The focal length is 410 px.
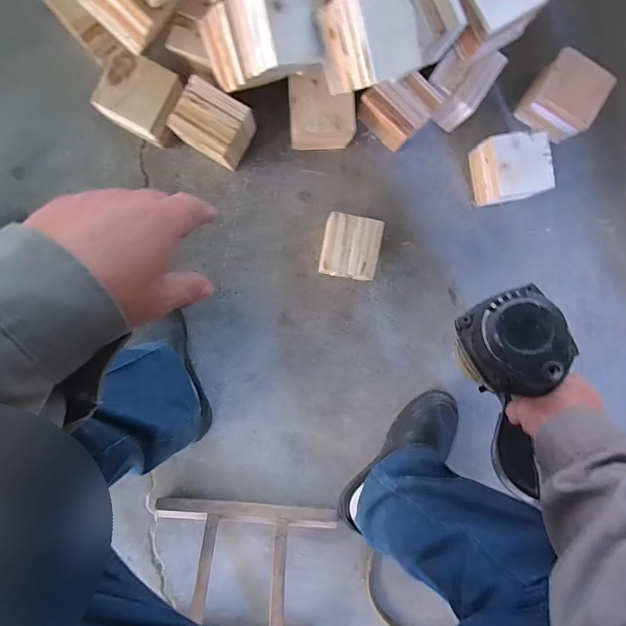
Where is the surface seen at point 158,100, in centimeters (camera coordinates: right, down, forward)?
(-23.1, -31.6, 60.7)

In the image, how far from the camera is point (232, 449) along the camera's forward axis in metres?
0.709

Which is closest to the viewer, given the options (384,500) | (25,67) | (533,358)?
(533,358)

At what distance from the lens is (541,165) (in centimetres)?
63.2

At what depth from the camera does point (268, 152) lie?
0.692 meters

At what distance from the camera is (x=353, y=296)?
0.705 m

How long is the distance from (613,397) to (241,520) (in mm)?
706

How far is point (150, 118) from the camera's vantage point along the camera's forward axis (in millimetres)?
610

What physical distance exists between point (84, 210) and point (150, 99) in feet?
1.505

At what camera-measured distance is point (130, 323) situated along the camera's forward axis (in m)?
0.247

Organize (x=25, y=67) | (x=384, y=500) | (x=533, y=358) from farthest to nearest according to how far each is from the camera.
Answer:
(x=25, y=67)
(x=384, y=500)
(x=533, y=358)

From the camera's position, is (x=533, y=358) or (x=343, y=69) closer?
(x=533, y=358)

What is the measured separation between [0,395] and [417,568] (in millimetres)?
527

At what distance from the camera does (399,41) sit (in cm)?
49.0

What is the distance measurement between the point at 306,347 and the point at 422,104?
422mm

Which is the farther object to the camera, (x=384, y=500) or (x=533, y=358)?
(x=384, y=500)

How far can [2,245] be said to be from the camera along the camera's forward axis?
211mm

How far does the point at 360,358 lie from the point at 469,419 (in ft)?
0.737

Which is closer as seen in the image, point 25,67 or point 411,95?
point 411,95

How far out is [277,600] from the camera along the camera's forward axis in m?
0.606

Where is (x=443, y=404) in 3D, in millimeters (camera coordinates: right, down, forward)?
(217, 153, 679)

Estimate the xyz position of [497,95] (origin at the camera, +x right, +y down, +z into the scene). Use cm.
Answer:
(31.5, -37.1, 69.5)

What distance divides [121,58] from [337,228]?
406mm
